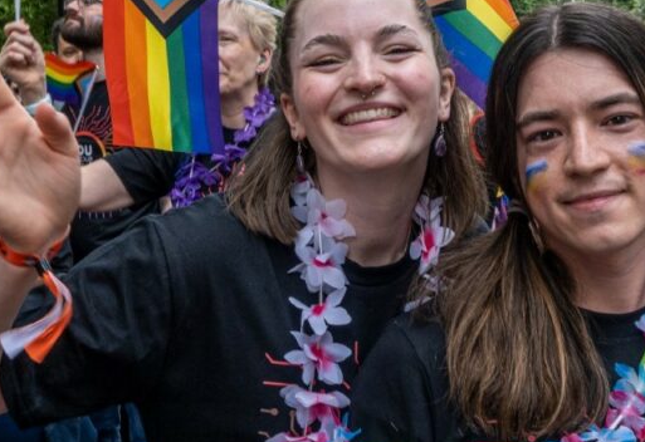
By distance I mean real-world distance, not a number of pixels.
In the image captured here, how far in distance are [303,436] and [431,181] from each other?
565 mm

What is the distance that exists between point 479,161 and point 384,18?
34cm

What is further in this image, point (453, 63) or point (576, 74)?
point (453, 63)

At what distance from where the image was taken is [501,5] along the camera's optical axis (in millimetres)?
2664

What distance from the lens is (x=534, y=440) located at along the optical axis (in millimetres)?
1645

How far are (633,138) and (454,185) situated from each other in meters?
0.44

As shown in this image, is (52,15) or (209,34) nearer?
(209,34)

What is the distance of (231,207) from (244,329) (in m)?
0.24

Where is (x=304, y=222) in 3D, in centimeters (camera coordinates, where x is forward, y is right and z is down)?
(201, -3, 0)

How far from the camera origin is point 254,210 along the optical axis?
2.01 metres

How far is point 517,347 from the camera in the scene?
169 cm

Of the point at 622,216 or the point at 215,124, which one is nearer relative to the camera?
the point at 622,216

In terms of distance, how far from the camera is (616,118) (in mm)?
1790

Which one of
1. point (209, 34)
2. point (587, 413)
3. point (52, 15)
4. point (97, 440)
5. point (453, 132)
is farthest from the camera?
point (52, 15)

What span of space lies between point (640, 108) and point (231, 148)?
6.19 ft

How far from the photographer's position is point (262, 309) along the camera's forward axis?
6.20 ft

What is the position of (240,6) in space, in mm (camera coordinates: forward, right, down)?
(4106, -280, -735)

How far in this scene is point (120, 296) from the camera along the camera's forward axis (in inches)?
69.9

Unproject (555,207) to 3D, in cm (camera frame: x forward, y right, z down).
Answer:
(179, 35, -2)

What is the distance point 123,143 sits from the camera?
3.07 metres

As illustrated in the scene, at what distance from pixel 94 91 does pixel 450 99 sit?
3.21 m

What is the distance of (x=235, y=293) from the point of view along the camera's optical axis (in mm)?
1893

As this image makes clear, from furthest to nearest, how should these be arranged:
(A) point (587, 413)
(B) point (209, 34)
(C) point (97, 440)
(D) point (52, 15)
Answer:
1. (D) point (52, 15)
2. (C) point (97, 440)
3. (B) point (209, 34)
4. (A) point (587, 413)
